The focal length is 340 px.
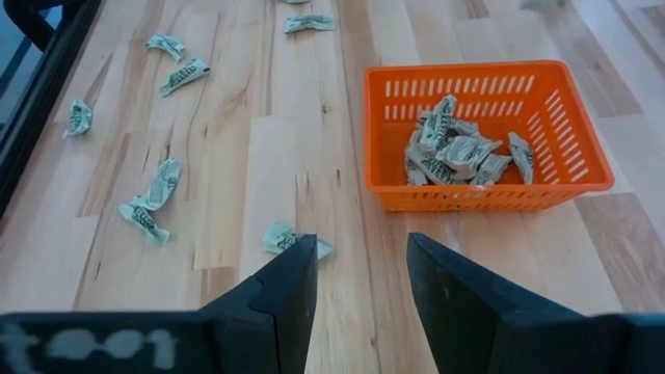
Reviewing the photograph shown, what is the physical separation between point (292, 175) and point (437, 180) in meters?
0.122

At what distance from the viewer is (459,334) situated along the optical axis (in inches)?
2.84

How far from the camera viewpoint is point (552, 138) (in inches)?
10.07

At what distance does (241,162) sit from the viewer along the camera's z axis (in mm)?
307

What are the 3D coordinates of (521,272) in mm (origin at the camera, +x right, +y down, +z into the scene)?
(133, 59, 238)

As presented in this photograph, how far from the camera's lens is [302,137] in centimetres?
31.4

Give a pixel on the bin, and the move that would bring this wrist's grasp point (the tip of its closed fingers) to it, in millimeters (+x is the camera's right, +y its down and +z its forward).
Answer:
[479, 131], offset (117, -71, 186)

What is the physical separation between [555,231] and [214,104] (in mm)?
327

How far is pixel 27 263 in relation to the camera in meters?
0.277

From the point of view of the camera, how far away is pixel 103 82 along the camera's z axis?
37.9cm

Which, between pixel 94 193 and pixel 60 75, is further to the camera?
pixel 60 75

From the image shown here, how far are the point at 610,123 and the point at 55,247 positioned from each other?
489 mm

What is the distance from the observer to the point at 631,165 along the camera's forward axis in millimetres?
269

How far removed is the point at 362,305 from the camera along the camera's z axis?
0.779ft

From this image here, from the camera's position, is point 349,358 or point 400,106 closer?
point 349,358

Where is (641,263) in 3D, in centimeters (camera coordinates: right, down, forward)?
(21.5, 5.1, 23.3)

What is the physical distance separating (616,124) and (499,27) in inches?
6.10

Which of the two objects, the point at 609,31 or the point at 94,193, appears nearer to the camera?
the point at 94,193
